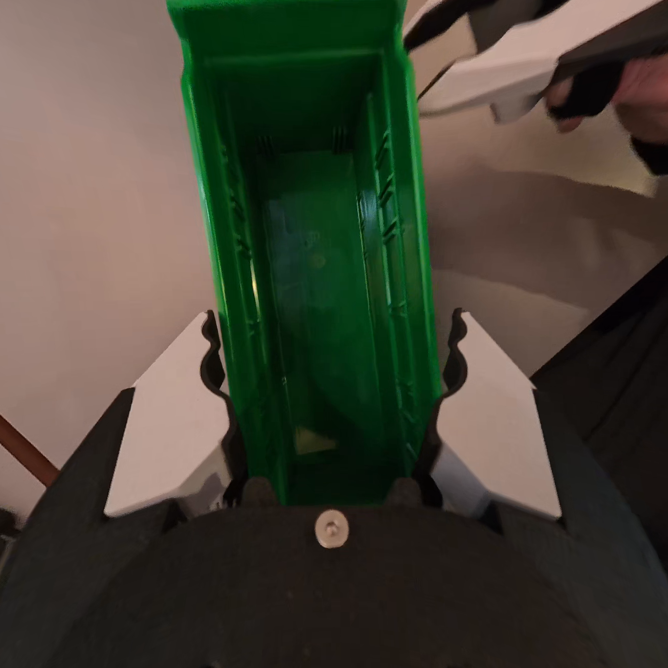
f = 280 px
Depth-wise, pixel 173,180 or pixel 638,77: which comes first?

pixel 638,77

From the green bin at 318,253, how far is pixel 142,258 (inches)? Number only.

6.4

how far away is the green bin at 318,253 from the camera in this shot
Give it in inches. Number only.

8.6

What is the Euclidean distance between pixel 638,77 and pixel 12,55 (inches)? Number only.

17.5

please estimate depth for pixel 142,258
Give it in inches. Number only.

9.9

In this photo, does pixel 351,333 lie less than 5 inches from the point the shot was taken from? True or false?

false

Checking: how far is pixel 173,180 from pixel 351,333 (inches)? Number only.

8.2

